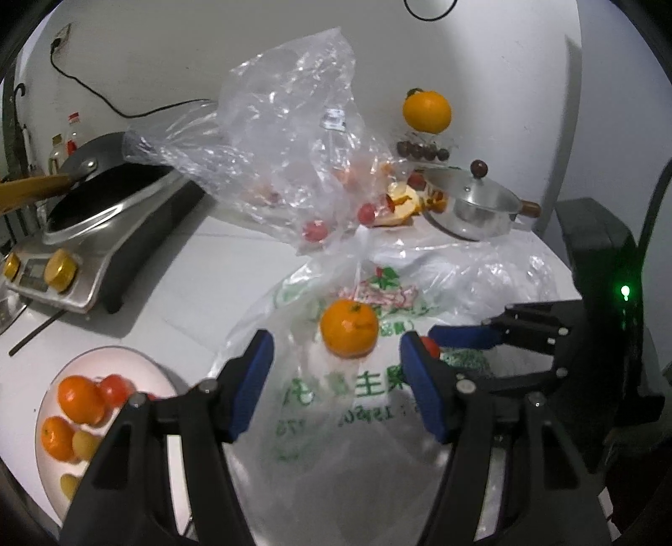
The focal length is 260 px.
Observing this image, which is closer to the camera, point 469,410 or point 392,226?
point 469,410

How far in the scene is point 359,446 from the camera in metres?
0.141

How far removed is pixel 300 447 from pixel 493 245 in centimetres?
22.1

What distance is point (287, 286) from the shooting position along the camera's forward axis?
206 mm

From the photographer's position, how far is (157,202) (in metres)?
0.244

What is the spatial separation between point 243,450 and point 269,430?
0.91 inches

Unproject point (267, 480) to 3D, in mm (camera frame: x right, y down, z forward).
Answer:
(-41, 128, 116)

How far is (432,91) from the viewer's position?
382 mm

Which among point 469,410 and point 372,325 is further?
point 372,325

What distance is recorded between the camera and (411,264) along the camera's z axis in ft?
0.740

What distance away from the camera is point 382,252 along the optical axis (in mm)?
234

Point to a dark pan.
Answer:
(109, 181)

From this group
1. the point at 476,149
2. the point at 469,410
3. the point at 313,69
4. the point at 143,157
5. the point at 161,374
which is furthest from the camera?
the point at 476,149

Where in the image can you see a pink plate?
(104, 352)

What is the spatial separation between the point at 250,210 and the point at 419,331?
0.824 ft

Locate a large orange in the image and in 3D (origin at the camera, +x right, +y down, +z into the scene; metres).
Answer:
(425, 111), at (0.167, -0.293, 0.385)

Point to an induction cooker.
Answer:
(96,252)

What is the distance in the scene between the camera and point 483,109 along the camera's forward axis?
0.478m

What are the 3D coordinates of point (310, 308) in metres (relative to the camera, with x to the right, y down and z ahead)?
(-0.019, 0.029, 0.202)

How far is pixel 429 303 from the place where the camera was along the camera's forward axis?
0.227 m

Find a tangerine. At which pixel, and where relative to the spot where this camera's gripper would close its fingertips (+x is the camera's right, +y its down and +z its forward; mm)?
[350, 327], offset (11, 4, 47)

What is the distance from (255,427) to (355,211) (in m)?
0.259

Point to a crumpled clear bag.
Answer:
(285,126)
